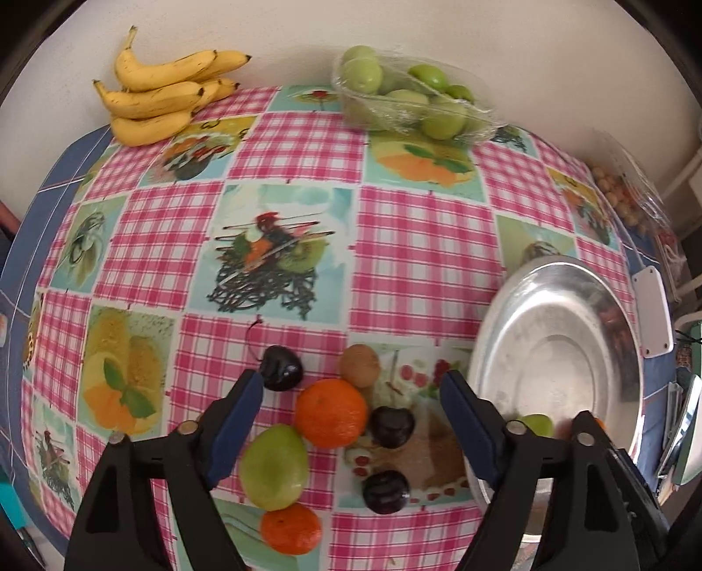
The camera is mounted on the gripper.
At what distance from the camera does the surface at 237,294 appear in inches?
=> Roughly 7.2 inches.
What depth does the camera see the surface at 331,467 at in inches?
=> Roughly 5.9 inches.
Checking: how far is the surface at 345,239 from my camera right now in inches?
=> Roughly 7.9 inches.
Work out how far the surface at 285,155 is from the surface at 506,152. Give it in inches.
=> Roughly 10.5 inches.
